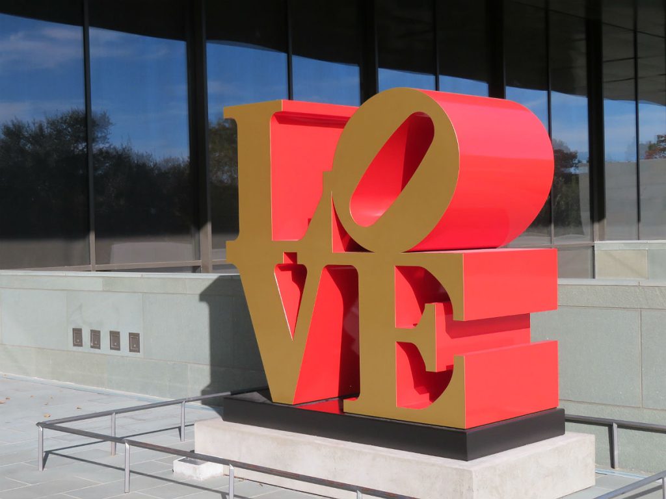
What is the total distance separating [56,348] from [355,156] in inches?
304

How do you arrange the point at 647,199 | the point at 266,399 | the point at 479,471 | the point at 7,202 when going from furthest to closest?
the point at 647,199, the point at 7,202, the point at 266,399, the point at 479,471

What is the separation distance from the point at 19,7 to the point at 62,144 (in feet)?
7.73

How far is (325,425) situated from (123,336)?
5607 millimetres

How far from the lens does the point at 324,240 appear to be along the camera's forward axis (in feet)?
26.2

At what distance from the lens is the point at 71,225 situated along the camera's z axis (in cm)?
1541

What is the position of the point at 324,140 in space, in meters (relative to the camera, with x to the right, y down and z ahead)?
(-0.08, -1.06, 8.80)

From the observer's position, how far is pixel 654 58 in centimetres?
2705

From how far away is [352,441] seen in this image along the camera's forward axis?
25.1 feet

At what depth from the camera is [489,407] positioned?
725 cm

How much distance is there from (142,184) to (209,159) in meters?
1.34

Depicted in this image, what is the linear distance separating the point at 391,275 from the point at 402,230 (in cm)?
38

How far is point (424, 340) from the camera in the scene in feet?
23.7

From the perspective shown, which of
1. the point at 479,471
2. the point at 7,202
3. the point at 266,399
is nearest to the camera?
the point at 479,471

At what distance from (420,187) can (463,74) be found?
1514 cm

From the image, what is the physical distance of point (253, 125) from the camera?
8.48m

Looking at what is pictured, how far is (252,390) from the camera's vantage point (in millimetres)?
9258

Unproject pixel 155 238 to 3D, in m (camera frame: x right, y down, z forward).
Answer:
(-3.16, -0.19, 16.17)

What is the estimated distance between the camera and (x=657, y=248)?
17297 mm

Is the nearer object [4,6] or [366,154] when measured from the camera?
[366,154]

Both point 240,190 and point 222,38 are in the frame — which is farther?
point 222,38

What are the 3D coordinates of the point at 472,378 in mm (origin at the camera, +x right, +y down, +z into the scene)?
(1086, 1005, 7094)

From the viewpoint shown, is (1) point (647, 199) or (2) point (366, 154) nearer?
(2) point (366, 154)
